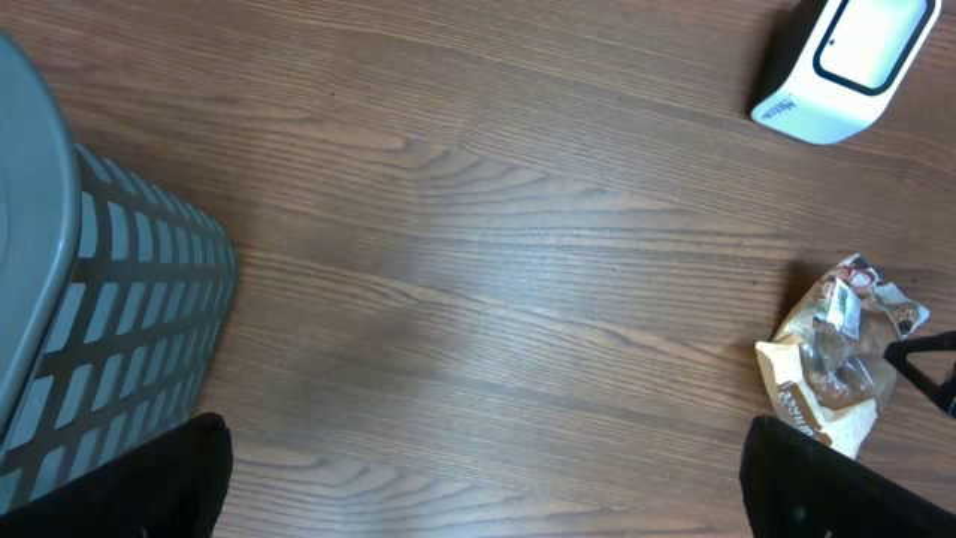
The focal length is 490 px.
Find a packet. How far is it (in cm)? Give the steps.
Position in the image: (828, 372)
Opposite edges: (787, 316), (894, 382)
Size in the image = √((894 - 787)² + (382 - 316)²) = 126 px
Real size ≈ 12.0 cm
Depth = focal length × real size / size in the image = 490 × 12.0 / 126 = 46.7 cm
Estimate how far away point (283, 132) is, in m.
0.416
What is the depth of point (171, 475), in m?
0.079
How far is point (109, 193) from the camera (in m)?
0.205
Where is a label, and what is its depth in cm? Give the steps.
Position in the image: (844, 301)
Opposite edges: (841, 332), (852, 290)
Size in the image = √((852 - 841)² + (332 - 290)²) = 43 px
Real size ≈ 3.9 cm
Depth = focal length × real size / size in the image = 490 × 3.9 / 43 = 44.4 cm
